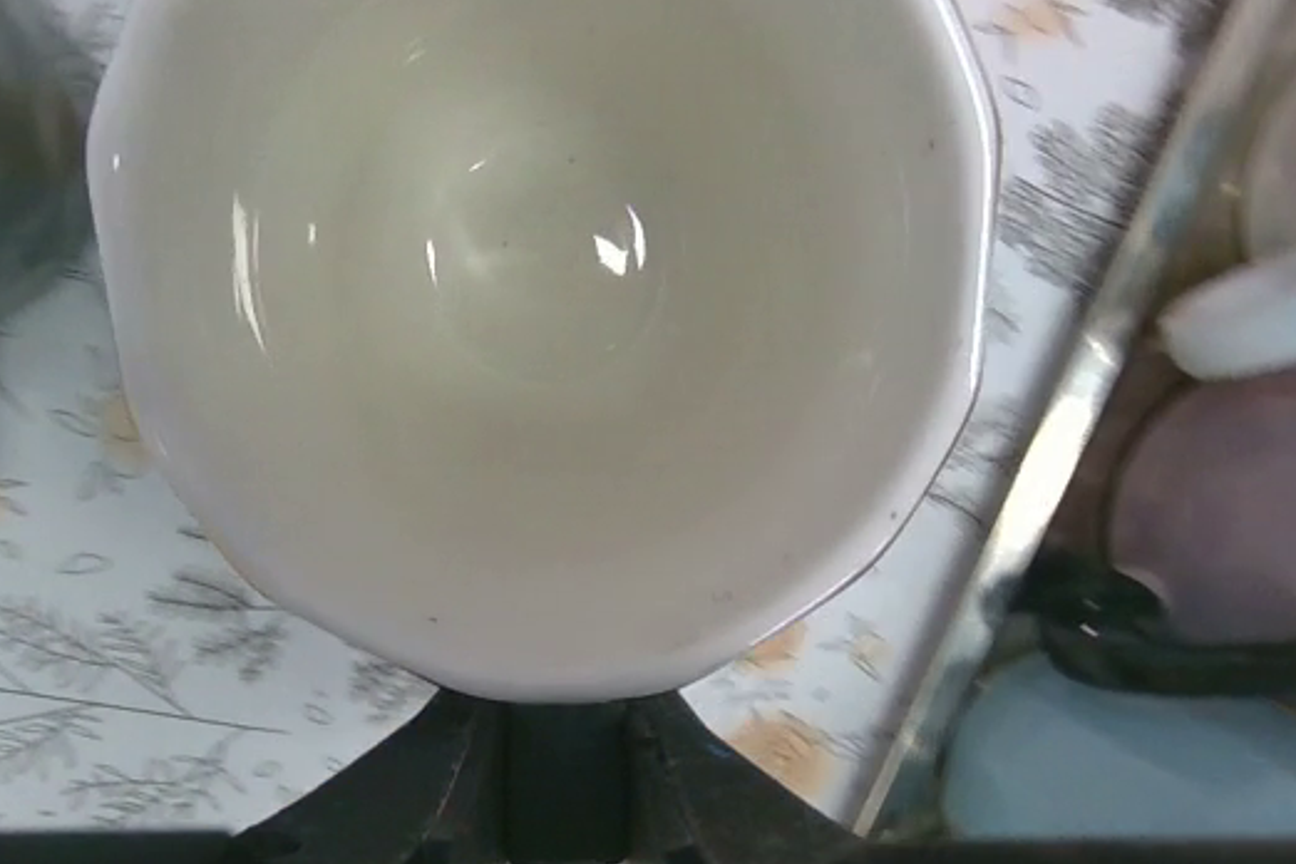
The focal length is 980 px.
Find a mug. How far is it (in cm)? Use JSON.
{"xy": [549, 274], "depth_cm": 11.7}
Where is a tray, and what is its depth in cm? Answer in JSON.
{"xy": [1178, 242], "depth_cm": 24.2}
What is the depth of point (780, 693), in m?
0.268
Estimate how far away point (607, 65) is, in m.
0.104
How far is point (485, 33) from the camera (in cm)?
10.0
